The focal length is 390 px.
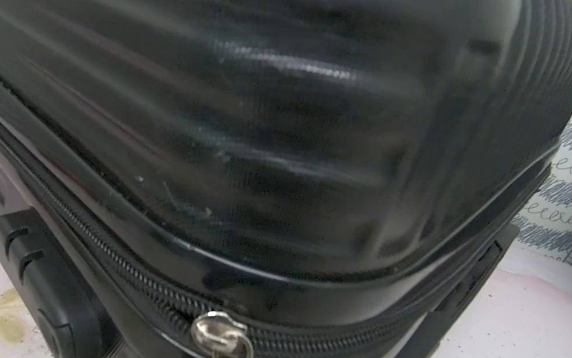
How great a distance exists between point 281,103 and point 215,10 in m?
0.020

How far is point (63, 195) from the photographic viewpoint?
0.413ft

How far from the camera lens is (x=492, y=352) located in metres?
0.336

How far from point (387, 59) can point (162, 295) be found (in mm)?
75

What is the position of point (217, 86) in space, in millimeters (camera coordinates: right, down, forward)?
(-14, -16, 75)

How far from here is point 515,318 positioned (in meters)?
0.392

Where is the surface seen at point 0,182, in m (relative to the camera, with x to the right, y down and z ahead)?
(-0.148, 0.001, 0.176)

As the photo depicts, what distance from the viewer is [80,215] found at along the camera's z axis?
0.119 m

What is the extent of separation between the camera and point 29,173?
0.143 metres

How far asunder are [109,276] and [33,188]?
0.064 meters

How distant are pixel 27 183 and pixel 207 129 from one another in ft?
0.388

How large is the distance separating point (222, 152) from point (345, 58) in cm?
2.7

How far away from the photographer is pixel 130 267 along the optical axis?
4.18 inches

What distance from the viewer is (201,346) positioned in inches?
3.90

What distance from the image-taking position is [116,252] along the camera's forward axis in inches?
4.32

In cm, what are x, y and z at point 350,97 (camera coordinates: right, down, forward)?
(1.1, -1.3, 7.8)

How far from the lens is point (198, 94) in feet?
0.252
